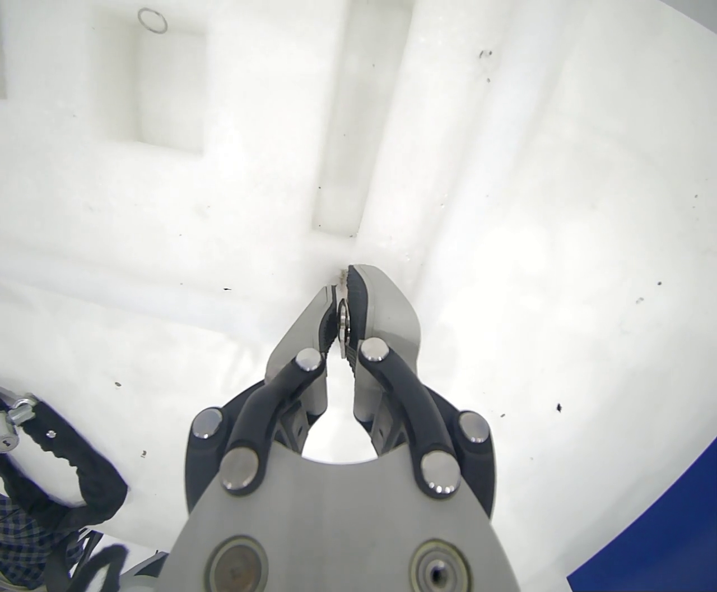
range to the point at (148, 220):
13 centimetres.
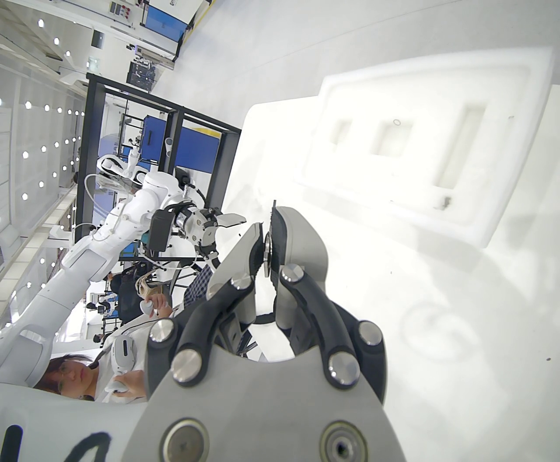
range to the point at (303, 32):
147 centimetres.
